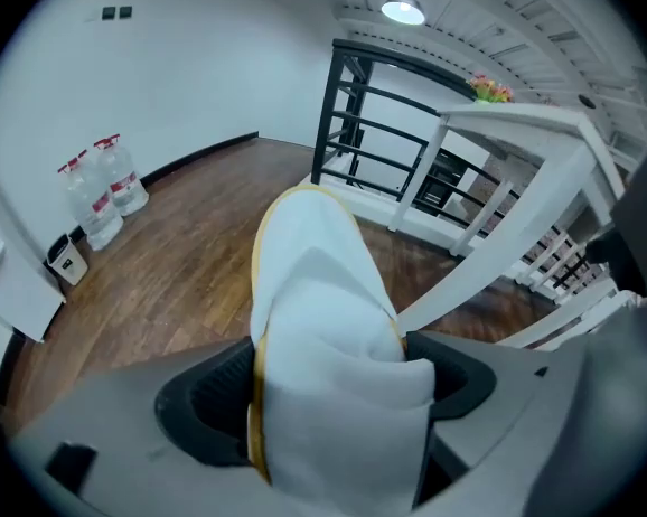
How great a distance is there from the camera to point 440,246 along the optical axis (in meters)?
1.172

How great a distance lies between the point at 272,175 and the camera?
4.819 ft

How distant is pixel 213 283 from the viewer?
699 mm

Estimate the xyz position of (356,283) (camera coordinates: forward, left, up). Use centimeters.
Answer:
(11.7, -2.3, -1.8)

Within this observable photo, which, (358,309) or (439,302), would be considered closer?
(358,309)

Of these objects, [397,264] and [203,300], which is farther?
[397,264]

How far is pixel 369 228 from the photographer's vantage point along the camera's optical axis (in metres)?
1.160

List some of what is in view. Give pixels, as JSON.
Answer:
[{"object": "folded slipper", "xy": [322, 327]}]

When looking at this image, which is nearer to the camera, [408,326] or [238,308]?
[408,326]

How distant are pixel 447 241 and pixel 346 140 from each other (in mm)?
1547

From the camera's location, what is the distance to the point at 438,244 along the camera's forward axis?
1.164 meters

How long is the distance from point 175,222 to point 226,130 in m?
1.652

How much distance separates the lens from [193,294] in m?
0.644

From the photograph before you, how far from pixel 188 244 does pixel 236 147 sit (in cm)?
187.6

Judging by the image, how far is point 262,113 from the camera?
2.085 metres

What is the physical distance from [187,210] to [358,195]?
1.239 m

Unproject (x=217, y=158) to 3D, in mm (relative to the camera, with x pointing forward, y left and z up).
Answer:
(1599, 1232, 1146)

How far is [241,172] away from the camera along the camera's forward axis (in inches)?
55.91
